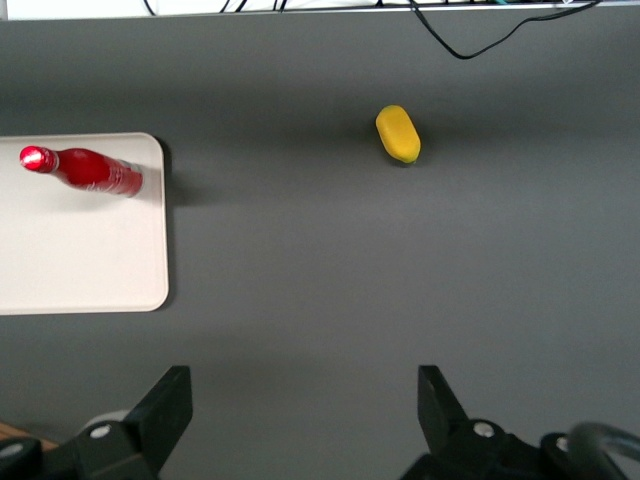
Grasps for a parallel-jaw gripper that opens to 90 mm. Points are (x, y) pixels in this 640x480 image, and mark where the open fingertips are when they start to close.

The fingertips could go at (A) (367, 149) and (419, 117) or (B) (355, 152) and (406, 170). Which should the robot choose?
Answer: A

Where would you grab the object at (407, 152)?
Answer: [[369, 129], [422, 146]]

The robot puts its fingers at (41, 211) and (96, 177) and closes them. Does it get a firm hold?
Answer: No

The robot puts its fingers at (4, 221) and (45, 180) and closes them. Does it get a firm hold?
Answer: No

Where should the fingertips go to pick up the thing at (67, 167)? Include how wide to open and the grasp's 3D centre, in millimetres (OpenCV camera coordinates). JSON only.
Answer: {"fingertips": [[55, 191], [62, 137]], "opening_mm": 60, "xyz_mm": [-297, -85, 425]}

